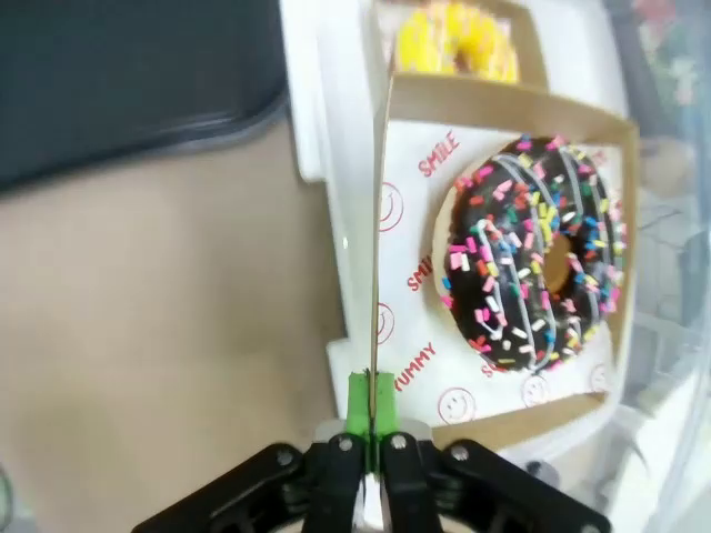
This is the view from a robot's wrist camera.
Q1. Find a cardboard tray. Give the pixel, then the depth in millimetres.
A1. (383, 200), 144 mm

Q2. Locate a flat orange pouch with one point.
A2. flat orange pouch not visible

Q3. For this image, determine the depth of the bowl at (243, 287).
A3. not found

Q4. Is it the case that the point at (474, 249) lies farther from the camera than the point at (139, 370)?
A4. no

